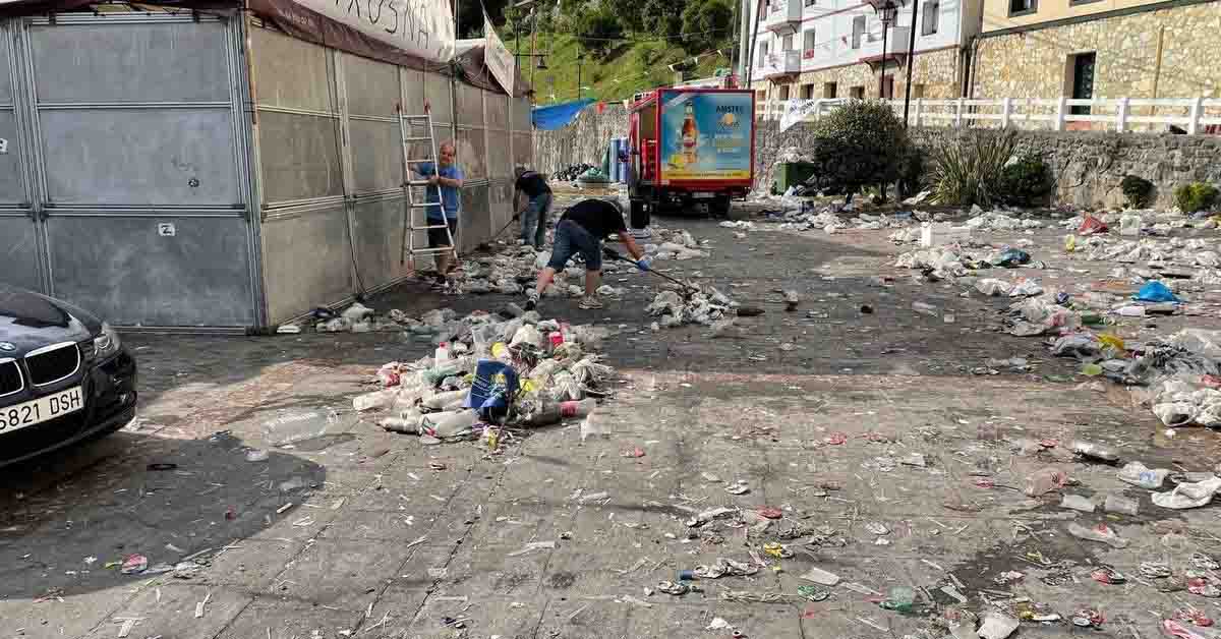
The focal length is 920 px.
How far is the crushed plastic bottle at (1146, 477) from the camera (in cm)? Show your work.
Edges: (1119, 470), (1164, 481)
Real span ~ 24.1 cm
Apparent span = sqrt((1164 - 1119)**2 + (481 - 470)**2) = 46 px
Depth = focal length * real span / apparent span = 920 * 24.1 / 46 = 482.0 cm
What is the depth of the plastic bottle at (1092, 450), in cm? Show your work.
Edges: (1072, 446), (1120, 459)
Real span ~ 27.8 cm
Apparent span = sqrt((1120 - 1072)**2 + (459 - 446)**2) = 50 px
Depth = focal length * real span / apparent span = 920 * 27.8 / 50 = 511.5 cm
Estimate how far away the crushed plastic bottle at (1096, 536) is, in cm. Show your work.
Edges: (1066, 525), (1126, 540)
Real span ~ 27.5 cm
Apparent span = sqrt((1126 - 1066)**2 + (540 - 525)**2) = 62 px
Depth = focal length * real span / apparent span = 920 * 27.5 / 62 = 408.1 cm
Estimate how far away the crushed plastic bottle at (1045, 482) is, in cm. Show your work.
Edges: (1023, 491), (1065, 475)
Real span ~ 22.8 cm
Apparent span = sqrt((1065 - 1023)**2 + (491 - 475)**2) = 45 px
Depth = focal length * real span / apparent span = 920 * 22.8 / 45 = 466.1 cm
